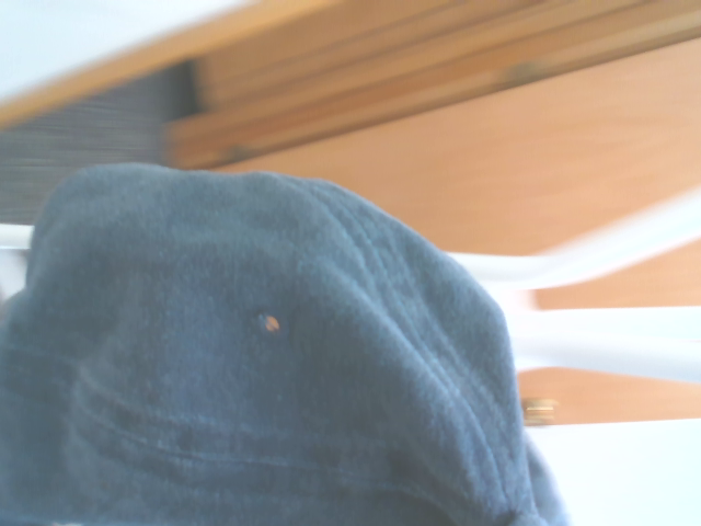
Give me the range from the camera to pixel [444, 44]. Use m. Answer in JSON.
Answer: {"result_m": 1.68}
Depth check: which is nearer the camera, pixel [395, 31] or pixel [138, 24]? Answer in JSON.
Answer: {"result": "pixel [138, 24]"}
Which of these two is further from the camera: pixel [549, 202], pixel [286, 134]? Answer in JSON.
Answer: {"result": "pixel [286, 134]"}
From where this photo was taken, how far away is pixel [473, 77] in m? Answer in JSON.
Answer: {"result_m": 1.65}
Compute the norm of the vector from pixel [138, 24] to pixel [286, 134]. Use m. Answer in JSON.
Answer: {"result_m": 1.19}
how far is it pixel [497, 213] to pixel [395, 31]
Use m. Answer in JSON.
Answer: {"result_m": 0.55}
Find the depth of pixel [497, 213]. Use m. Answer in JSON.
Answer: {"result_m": 1.62}
